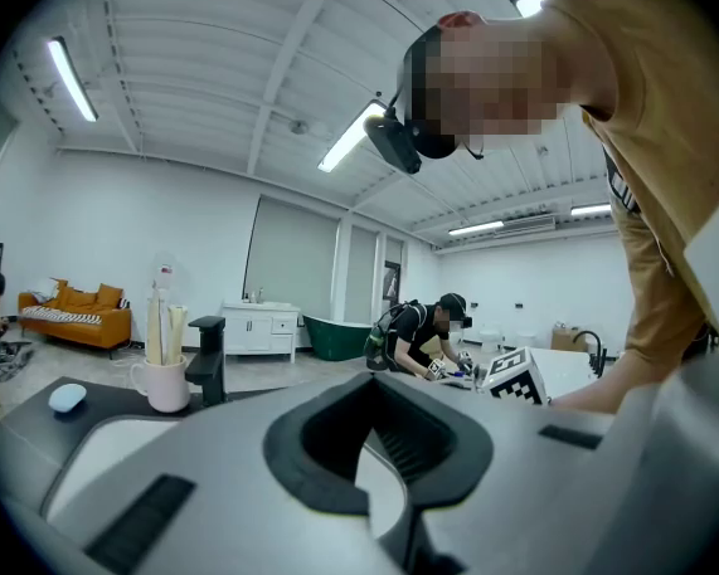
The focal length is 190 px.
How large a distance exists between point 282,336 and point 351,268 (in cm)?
184.8

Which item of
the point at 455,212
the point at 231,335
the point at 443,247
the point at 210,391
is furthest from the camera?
the point at 443,247

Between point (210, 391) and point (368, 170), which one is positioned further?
point (368, 170)

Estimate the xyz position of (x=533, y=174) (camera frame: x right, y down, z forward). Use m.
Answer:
(2.434, -1.594, 1.813)

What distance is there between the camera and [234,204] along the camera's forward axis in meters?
2.469

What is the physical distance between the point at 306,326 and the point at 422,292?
10.068ft

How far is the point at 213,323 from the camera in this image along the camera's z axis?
277mm

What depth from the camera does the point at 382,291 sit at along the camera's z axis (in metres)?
4.031

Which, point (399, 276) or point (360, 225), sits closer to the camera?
point (360, 225)

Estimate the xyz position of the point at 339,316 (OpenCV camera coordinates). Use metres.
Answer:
(-0.366, 0.526, 3.410)

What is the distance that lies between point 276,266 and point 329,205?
150.3cm

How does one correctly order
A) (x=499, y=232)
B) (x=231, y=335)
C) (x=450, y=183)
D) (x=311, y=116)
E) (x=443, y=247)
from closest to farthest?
(x=311, y=116) → (x=231, y=335) → (x=450, y=183) → (x=499, y=232) → (x=443, y=247)

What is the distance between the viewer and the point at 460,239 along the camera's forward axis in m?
4.404

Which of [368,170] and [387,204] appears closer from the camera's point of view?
[368,170]

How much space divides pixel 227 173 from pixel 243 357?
276.0 centimetres

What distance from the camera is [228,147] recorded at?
1945 mm

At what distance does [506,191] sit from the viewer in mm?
2388

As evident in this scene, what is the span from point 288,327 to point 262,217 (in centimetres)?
180.8

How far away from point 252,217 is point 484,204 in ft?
12.987

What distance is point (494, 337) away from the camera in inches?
132.12

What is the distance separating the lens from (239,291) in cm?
255.1

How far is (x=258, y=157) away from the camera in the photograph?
7.312 ft

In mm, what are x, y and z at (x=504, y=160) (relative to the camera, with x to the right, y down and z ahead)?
(1852, -1641, 1770)
